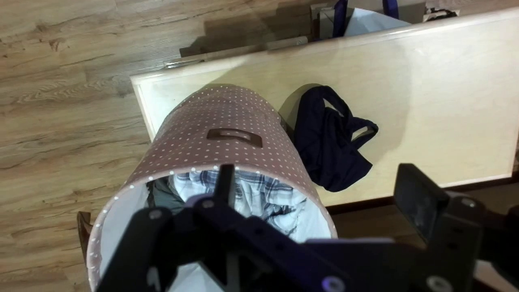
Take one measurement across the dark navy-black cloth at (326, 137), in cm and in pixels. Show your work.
True span ≈ 25.3 cm
Opposite edges: (297, 114), (368, 171)
Apparent span = sqrt((368 - 297)^2 + (171 - 114)^2) = 91 px
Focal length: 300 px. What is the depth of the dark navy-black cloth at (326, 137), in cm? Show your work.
Distance from the camera = focal length * true span / apparent span = 300 * 25.3 / 91 = 83.4 cm
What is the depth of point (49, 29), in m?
1.141
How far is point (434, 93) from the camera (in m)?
0.815
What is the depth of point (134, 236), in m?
0.096
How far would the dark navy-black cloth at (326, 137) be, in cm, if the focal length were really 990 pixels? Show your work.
Distance from the camera = focal length * true span / apparent span = 990 * 25.3 / 91 = 275.2 cm
